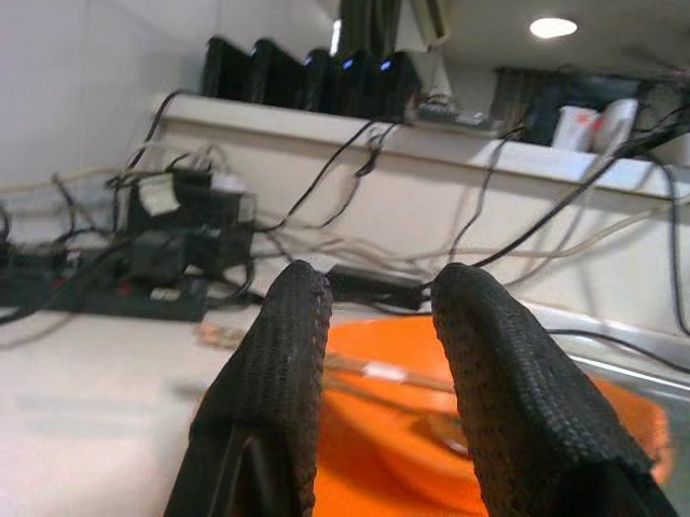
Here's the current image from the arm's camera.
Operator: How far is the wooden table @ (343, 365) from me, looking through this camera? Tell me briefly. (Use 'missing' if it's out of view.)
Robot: missing
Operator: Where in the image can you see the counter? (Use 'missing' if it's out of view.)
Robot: (97, 378)
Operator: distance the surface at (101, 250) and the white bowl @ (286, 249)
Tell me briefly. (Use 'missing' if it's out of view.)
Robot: missing
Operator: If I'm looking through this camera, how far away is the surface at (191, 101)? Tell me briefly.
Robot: It's 27.2 in away.
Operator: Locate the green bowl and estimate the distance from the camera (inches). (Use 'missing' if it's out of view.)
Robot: missing
